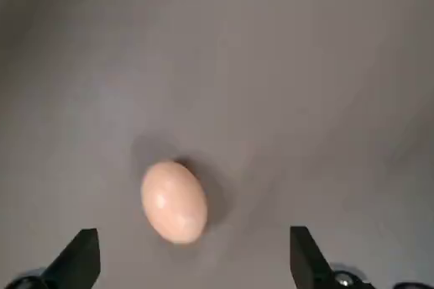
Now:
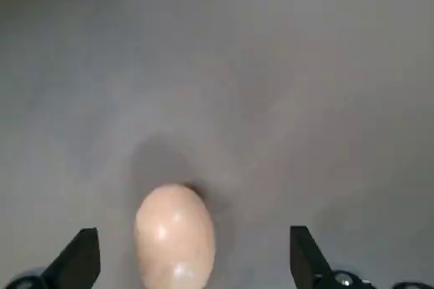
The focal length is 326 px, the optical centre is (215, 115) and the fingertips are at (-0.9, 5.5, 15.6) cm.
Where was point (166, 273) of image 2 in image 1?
[170, 222]
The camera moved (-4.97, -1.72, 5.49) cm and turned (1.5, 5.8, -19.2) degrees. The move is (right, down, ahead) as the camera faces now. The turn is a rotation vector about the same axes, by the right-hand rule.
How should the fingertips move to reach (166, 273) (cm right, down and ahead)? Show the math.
Same point in image 1: (170, 222)
Lens distortion: small
Corrected for the turn = (170, 222) rotated by (-1.5, -5.8, 19.2) degrees = (100, 207)
Parallax in x = 100 − 166 = -66 px
Pixels from centre = 100 − 215 = -115 px
Depth = (focal length × move right − pixels from centre × move ahead) / parallax = (326 × (-4.97) − (-115) × 5.49) / (-66) = (-1620.22 − (-631.35)) / (-66) = -988.87 / (-66) = 15.0 cm
Right of the camera = (x − centre x) × depth / focal length = (166 − 215) × 15.0 / 326 = -2.3 cm
Down from the camera = (y − centre y) × depth / focal length = (273 − 115) × 15.0 / 326 = 7.3 cm
Offset = (right, down, depth) − fingertips = (-2.3, 7.3, 15.0) − (-0.9, 5.5, 15.6) = (-1.4, 1.8, -0.6) cm
Is that point where the fingertips would close? maybe
